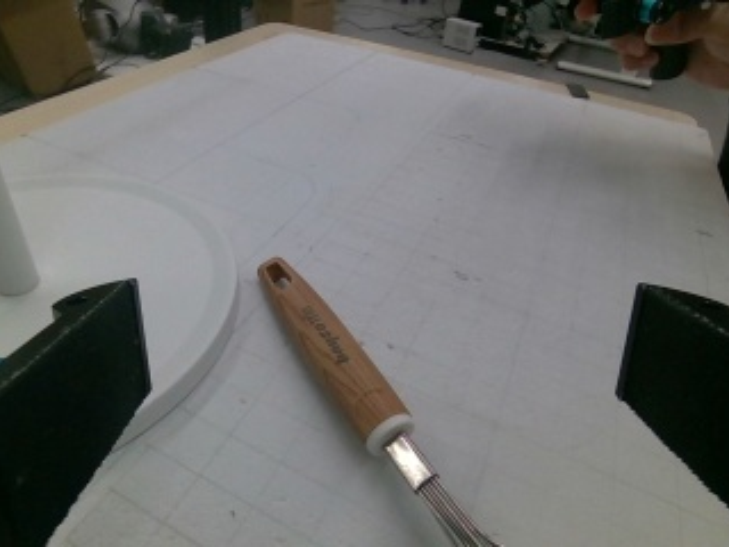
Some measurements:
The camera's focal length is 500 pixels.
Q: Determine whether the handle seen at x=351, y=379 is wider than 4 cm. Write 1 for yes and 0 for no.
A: 0
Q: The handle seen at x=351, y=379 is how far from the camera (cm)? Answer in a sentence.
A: In camera coordinates, the handle seen at x=351, y=379 has a depth of 19.6 cm.
